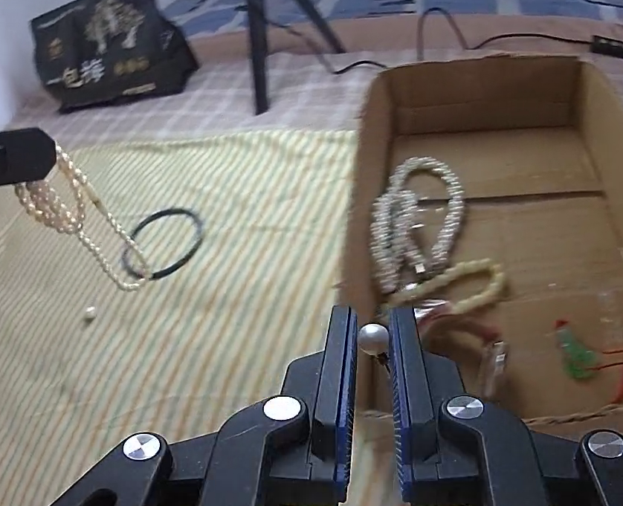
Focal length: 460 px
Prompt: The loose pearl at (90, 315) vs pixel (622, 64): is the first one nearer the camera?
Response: yes

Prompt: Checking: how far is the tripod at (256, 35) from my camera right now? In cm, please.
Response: 42.3 cm

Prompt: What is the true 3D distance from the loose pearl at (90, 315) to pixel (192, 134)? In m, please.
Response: 0.214 m

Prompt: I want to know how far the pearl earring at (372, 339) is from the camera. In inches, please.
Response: 5.0 in

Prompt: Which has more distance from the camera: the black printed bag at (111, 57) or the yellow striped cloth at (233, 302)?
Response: the black printed bag

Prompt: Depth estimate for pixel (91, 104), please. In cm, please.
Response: 56.4 cm

